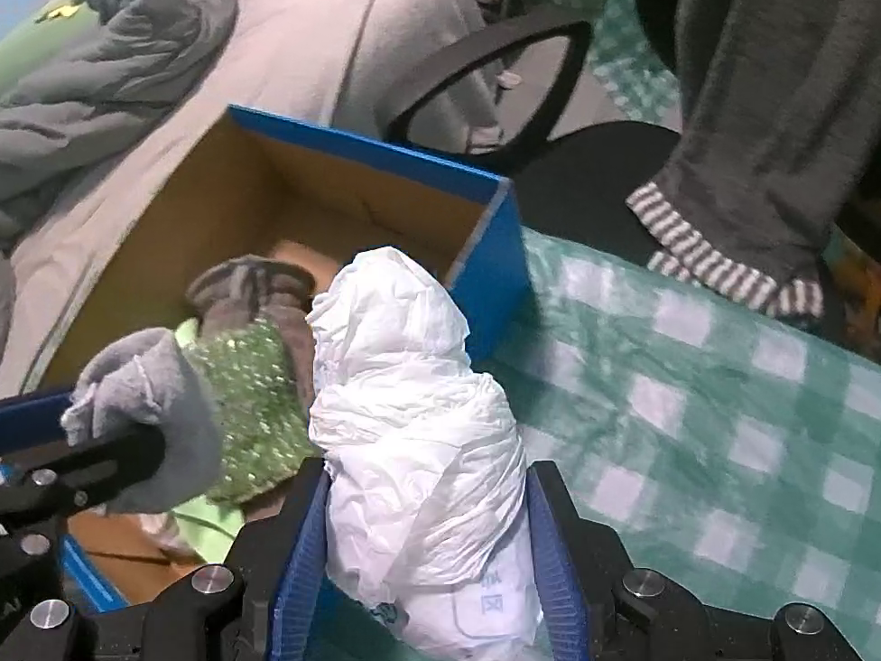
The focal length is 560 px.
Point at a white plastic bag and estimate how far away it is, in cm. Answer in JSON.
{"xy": [418, 436], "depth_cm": 10.0}
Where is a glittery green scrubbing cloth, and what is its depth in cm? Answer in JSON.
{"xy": [243, 367], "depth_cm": 32.6}
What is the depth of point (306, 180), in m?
0.393
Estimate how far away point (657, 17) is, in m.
0.513
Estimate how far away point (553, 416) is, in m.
0.323
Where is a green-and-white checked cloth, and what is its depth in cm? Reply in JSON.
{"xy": [759, 464], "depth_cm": 27.8}
